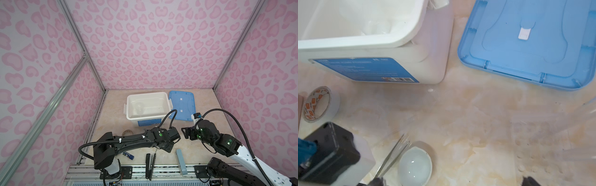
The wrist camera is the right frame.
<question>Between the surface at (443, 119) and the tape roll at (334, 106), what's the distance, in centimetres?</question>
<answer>roughly 28.0 centimetres</answer>
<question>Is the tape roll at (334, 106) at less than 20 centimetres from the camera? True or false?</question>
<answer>false</answer>
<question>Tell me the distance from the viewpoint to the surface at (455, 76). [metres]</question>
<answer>roughly 0.340 metres</answer>
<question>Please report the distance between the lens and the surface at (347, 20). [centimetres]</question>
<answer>roughly 43.2 centimetres</answer>
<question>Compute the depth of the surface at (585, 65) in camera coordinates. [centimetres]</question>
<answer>roughly 26.6 centimetres</answer>
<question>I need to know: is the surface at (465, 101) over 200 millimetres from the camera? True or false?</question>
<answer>true</answer>
